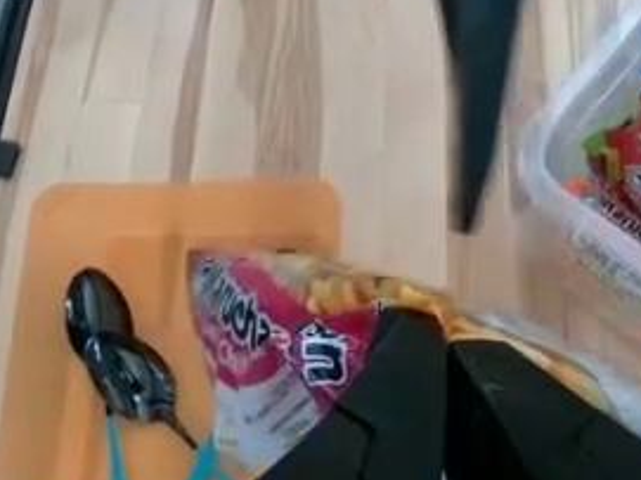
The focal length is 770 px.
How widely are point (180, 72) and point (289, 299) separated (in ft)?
1.601

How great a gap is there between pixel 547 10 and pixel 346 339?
1.738ft

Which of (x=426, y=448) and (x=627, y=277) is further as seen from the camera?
(x=627, y=277)

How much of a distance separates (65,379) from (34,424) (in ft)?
0.103

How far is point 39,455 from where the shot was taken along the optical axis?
1.583 ft

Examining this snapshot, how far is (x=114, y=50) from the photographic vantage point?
1.931 feet

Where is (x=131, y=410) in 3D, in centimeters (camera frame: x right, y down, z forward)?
(-11.3, 10.2, 47.5)

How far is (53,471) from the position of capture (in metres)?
0.479

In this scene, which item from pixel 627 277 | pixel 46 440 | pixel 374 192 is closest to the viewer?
pixel 627 277

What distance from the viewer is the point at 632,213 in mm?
383

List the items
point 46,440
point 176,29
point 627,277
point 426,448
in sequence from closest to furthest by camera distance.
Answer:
point 426,448 < point 627,277 < point 46,440 < point 176,29

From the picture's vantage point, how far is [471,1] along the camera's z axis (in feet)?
0.482

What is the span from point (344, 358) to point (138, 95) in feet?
1.642

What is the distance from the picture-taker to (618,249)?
0.348 m

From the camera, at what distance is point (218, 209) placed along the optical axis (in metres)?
0.531

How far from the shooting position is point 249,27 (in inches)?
23.16

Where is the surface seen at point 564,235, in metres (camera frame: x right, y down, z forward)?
(0.158, -0.003, 0.487)

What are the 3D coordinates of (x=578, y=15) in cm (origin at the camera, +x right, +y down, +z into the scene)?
(19.7, -17.1, 56.9)

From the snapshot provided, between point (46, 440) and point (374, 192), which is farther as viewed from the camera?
point (374, 192)

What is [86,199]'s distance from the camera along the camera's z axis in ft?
1.696

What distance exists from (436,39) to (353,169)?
0.409 ft

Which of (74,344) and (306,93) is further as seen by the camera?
(306,93)

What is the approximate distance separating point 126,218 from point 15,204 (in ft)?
0.271
